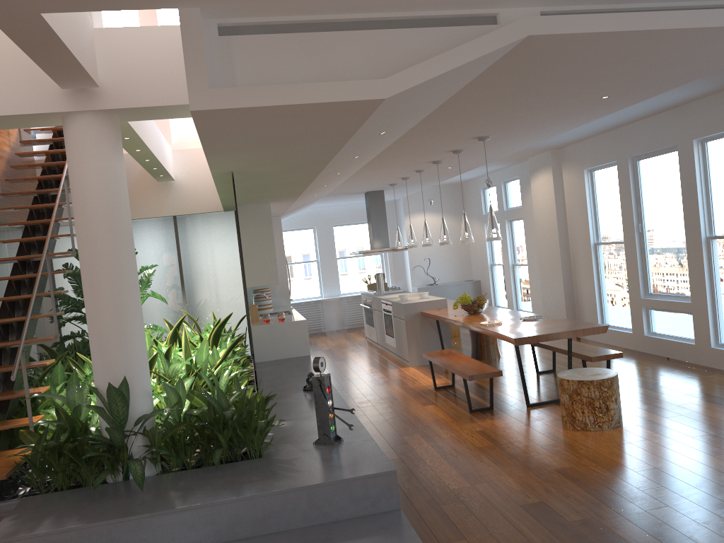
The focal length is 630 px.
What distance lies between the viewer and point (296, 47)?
9.61 feet

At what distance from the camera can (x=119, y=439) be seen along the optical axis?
3.63 m

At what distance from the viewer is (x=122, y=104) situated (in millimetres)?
3721

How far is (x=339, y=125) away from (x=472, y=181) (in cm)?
925

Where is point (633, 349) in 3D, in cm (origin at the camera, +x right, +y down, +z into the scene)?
(335, 96, 773)

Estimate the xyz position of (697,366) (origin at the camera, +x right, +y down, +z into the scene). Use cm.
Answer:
(350, 99, 654)

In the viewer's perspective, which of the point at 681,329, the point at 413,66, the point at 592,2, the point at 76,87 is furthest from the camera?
the point at 681,329

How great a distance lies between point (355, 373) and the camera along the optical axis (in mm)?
8126

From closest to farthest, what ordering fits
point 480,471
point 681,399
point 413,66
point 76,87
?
1. point 413,66
2. point 76,87
3. point 480,471
4. point 681,399

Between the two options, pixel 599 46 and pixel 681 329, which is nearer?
pixel 599 46

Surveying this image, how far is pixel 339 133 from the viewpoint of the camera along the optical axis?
362 cm

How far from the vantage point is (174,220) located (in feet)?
26.2

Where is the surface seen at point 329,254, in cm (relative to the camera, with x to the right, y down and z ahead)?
(-67, -34, 1285)

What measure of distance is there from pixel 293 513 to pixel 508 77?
279 cm

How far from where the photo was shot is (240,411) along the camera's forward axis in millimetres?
3907

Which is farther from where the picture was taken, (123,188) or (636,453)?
(636,453)

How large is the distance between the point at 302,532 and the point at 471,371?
2765 mm

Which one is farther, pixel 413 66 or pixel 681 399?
pixel 681 399

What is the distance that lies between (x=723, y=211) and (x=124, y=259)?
220 inches

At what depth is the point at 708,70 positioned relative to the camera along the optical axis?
13.7ft

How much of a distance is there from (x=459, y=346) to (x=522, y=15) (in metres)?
6.64

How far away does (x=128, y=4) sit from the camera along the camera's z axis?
2608 millimetres

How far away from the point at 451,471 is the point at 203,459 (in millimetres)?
1671
